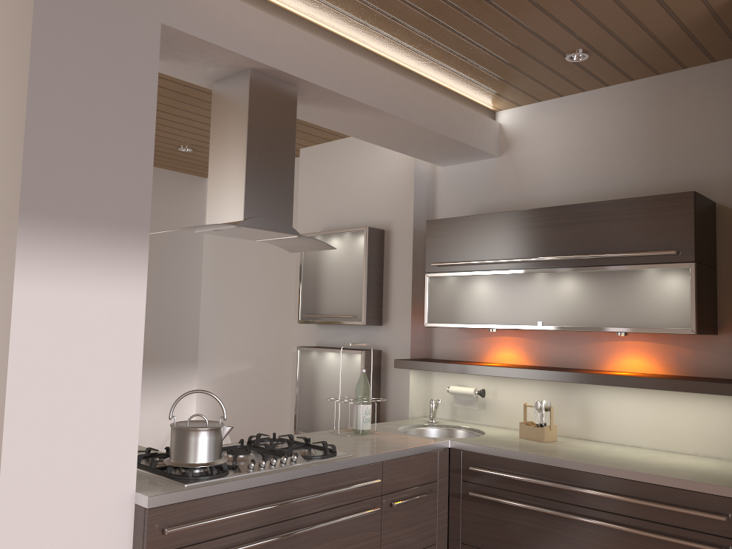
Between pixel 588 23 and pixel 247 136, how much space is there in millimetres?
1456

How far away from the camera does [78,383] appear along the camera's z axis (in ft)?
6.34

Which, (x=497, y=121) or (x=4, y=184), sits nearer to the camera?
(x=4, y=184)

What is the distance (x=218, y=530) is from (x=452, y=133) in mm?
2222

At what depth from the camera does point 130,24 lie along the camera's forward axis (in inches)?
82.3

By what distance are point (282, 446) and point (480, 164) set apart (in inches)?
78.6

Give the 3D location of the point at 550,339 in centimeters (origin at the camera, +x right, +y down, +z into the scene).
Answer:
(97, 34, 346)

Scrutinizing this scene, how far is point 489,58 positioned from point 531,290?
44.3 inches

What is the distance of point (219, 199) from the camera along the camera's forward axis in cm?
261

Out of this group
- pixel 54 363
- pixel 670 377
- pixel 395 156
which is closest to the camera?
pixel 54 363

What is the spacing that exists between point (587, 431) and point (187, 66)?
99.3 inches

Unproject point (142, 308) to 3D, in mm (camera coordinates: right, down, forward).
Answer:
(-715, 109, 2092)

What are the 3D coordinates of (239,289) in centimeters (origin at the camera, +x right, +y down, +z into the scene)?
(-102, 12, 530)

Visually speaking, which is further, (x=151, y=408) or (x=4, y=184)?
(x=151, y=408)

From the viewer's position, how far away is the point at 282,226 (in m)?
2.62

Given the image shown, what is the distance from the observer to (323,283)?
4.21m

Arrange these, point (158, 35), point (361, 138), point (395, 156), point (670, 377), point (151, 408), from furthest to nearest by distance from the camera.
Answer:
point (151, 408)
point (395, 156)
point (361, 138)
point (670, 377)
point (158, 35)

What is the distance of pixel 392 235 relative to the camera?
4055 mm

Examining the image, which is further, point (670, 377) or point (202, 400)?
point (202, 400)

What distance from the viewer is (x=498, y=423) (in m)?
3.63

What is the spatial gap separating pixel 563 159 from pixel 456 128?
595 millimetres

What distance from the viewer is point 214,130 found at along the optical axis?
8.75 ft

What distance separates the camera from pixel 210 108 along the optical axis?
3875 mm
